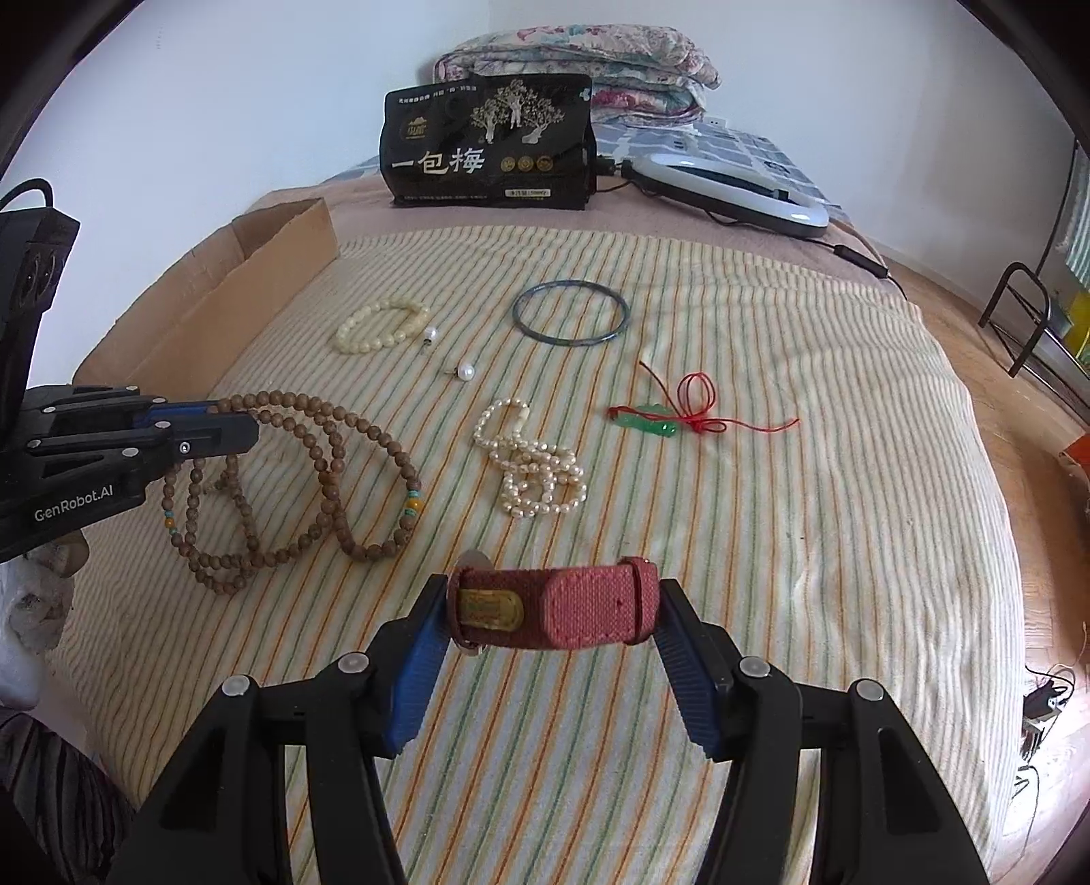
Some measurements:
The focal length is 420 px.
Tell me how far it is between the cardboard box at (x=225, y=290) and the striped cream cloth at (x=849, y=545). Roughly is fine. 40 centimeters
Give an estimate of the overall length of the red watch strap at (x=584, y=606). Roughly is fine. 5 centimeters
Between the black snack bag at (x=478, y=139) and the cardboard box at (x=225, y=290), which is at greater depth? The black snack bag
